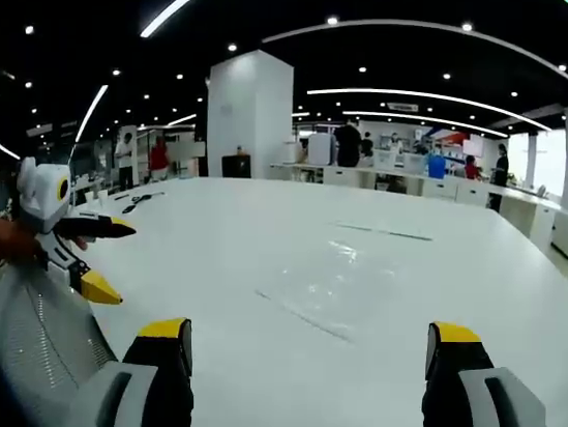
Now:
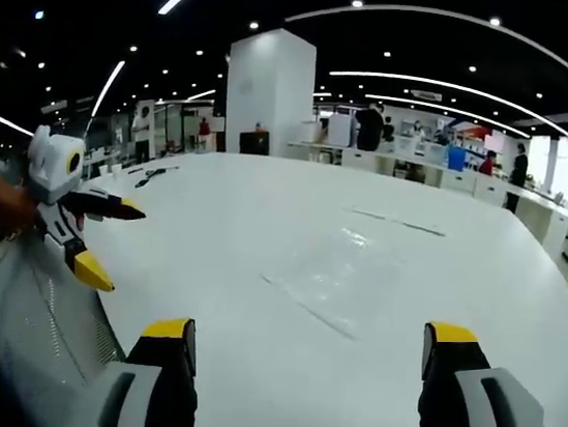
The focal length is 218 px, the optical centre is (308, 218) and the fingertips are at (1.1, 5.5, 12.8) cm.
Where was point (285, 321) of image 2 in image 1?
[282, 331]
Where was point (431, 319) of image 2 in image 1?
[435, 320]
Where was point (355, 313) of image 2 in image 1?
[351, 318]
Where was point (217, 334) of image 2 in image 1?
[212, 345]
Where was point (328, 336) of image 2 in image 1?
[327, 341]
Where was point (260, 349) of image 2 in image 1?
[258, 358]
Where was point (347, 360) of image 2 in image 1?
[348, 362]
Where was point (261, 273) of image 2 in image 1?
[255, 289]
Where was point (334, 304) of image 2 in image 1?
[329, 311]
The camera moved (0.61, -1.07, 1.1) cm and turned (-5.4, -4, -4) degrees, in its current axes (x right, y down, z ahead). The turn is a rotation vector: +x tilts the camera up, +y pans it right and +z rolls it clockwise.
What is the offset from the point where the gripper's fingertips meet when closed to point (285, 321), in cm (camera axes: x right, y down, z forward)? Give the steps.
In image 1: (282, 331)
Lens distortion: too large to triangulate
Depth ≈ 24.2 cm
Right of the camera ≈ -2.8 cm
Down from the camera ≈ 12.5 cm
Offset = (right, down, depth) − fingertips = (-2.8, 12.5, 24.2) − (1.1, 5.5, 12.8) = (-3.9, 7.0, 11.4) cm
If I closed now, would that point be between the fingertips? no
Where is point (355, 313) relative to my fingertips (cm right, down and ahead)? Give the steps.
In image 1: (351, 318)
Lens distortion: too large to triangulate
Depth ≈ 25.9 cm
Right of the camera ≈ 6.1 cm
Down from the camera ≈ 12.3 cm
Offset = (right, down, depth) − fingertips = (6.1, 12.3, 25.9) − (1.1, 5.5, 12.8) = (5.0, 6.8, 13.1) cm
If I closed now, would that point be between the fingertips? no
